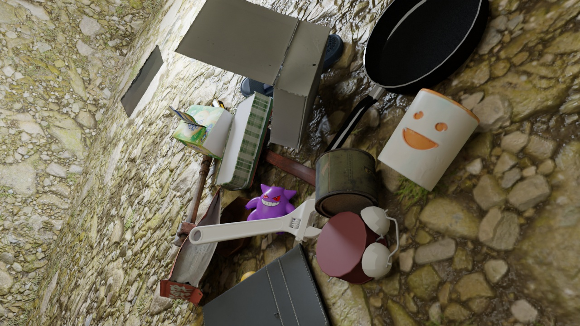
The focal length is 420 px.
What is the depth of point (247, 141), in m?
0.863
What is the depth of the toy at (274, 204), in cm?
75.4
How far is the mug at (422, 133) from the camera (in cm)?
52.7
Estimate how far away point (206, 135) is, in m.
0.938
